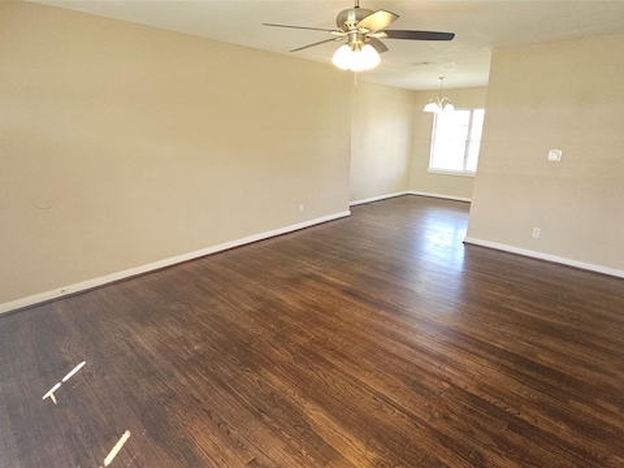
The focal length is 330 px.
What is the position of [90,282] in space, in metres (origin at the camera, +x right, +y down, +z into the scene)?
(-2.08, 0.46, 3.40)

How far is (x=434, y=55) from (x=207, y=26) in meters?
2.61

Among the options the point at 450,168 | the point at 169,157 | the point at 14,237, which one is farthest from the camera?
the point at 450,168

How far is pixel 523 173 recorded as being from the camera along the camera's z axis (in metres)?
3.89

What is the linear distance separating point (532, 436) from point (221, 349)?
1933mm

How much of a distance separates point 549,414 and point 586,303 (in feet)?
5.68

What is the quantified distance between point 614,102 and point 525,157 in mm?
951

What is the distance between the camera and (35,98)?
2849 millimetres

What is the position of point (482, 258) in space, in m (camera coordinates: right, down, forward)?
(2.16, 0.30, 4.01)

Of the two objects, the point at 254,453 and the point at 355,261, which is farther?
the point at 355,261

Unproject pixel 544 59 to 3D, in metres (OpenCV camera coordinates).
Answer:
(2.60, -1.95, 3.50)

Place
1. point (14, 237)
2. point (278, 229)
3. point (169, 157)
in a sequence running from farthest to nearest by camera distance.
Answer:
point (278, 229) > point (169, 157) > point (14, 237)

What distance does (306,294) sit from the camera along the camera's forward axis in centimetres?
318

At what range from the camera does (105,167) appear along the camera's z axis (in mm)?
3290

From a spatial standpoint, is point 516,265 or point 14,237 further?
point 516,265

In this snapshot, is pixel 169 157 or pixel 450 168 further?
pixel 450 168

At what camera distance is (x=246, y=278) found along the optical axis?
3.55 metres

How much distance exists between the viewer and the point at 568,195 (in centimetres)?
358

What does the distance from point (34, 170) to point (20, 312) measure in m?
1.17

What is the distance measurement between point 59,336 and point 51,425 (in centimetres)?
97

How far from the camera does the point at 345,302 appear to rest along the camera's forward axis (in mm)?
3011

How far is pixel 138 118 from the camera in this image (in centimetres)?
339

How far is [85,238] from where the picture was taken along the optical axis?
3.30 meters
